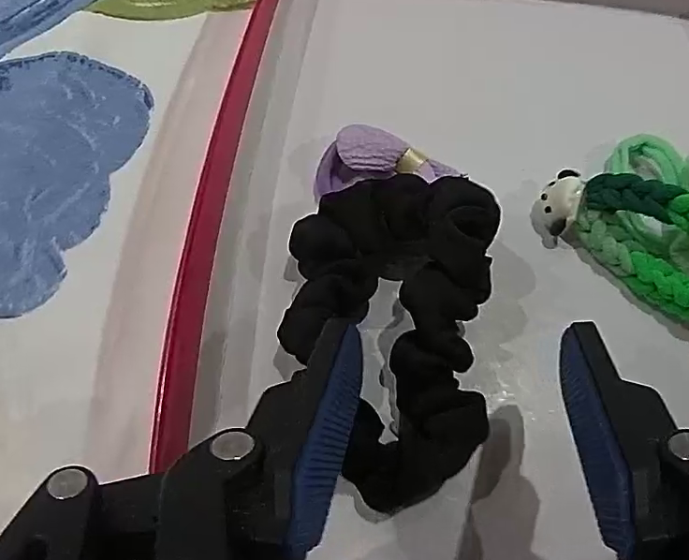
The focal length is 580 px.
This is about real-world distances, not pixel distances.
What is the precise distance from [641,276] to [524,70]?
9.3 centimetres

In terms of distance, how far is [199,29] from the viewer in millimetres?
205

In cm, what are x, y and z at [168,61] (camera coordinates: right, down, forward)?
(-6.9, -7.8, 19.8)

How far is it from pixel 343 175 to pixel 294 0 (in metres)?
0.09

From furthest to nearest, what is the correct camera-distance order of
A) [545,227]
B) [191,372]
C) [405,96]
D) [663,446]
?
[405,96] → [545,227] → [191,372] → [663,446]

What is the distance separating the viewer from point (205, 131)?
190 mm

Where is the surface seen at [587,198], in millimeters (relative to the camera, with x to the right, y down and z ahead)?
(74, -24, 164)

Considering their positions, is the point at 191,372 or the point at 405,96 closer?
the point at 191,372

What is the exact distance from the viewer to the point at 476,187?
0.490 ft

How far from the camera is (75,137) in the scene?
0.601 feet

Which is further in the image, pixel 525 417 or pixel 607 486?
pixel 525 417

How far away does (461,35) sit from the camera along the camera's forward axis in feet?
0.68

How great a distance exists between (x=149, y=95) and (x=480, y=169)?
120 mm

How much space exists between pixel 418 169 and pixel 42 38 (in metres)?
0.16

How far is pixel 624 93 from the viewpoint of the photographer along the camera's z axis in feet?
0.64

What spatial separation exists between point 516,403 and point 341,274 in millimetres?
60

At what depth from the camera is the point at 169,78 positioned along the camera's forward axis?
19.5 centimetres

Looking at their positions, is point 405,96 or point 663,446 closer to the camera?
point 663,446

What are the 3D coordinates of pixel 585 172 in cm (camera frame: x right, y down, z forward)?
(8.2, -3.6, 18.2)

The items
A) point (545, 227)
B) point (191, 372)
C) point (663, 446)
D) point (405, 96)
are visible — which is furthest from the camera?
point (405, 96)

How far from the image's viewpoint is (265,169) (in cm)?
18.5

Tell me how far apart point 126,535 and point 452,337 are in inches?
3.75

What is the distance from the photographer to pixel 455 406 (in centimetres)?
14.1
